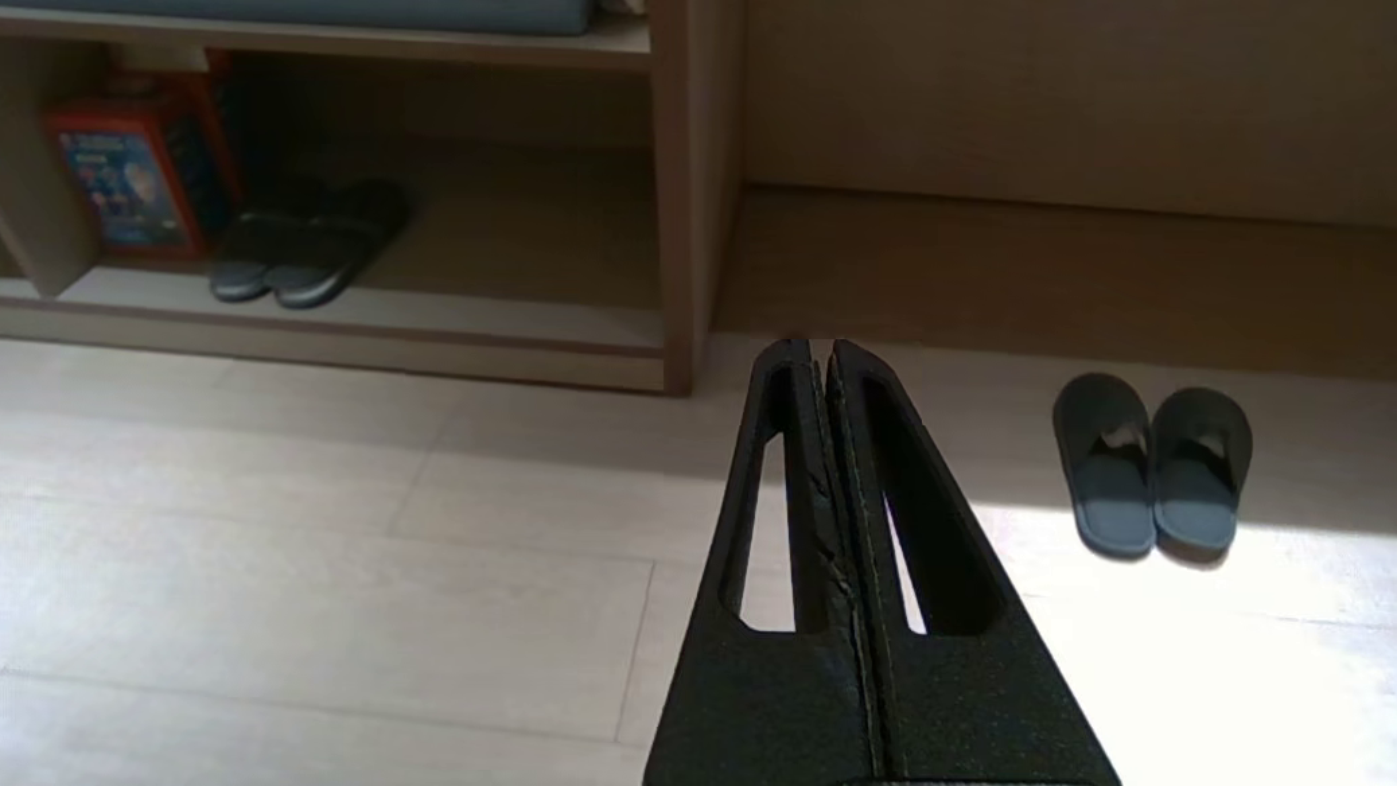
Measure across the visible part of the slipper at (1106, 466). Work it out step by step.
Physical size ~ 9.2 cm
Edge pixels: (1065, 469), (1147, 464)
Apparent size = sqrt((1147 - 1065)**2 + (469 - 464)**2) = 82 px
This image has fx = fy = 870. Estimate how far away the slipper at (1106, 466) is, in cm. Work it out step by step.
Depth = focal length * physical size / apparent size = 870 * 9.2 / 82 = 97.6 cm
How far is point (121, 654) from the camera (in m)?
0.804
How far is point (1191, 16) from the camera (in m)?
1.208
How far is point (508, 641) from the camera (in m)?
0.828
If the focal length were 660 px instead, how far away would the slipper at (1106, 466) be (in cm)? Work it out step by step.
Depth = focal length * physical size / apparent size = 660 * 9.2 / 82 = 74.0 cm
